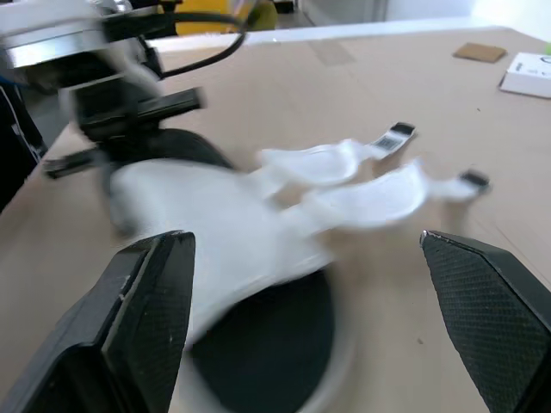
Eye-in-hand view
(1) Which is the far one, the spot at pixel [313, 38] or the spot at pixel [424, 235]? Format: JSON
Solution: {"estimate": "spot at pixel [313, 38]"}
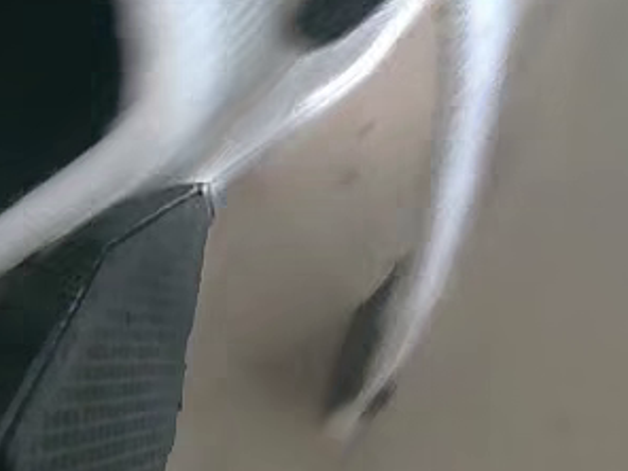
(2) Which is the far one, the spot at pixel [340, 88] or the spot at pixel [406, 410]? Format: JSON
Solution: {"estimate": "spot at pixel [340, 88]"}
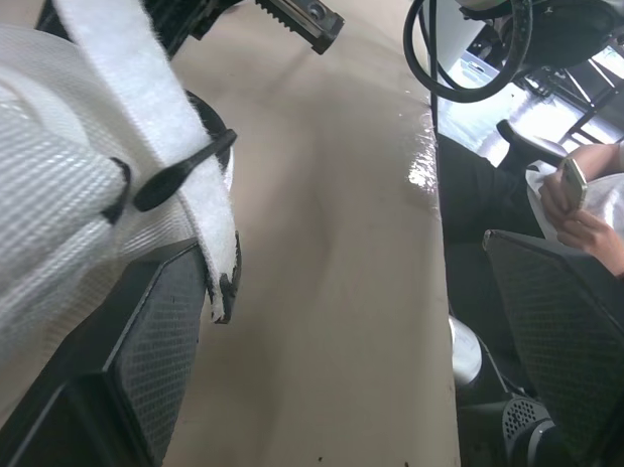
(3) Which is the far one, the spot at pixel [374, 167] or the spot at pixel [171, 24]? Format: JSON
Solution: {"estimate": "spot at pixel [374, 167]"}
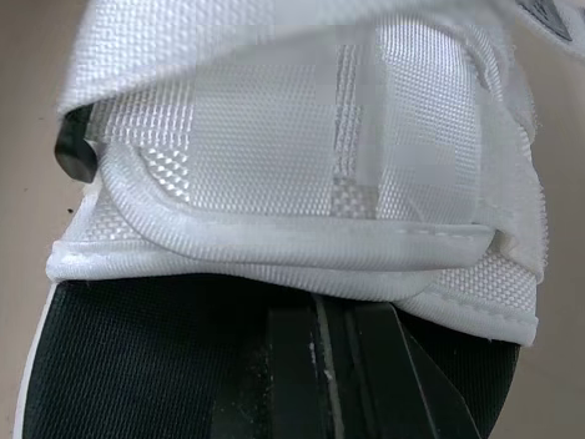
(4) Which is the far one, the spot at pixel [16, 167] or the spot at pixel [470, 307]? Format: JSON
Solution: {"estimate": "spot at pixel [16, 167]"}
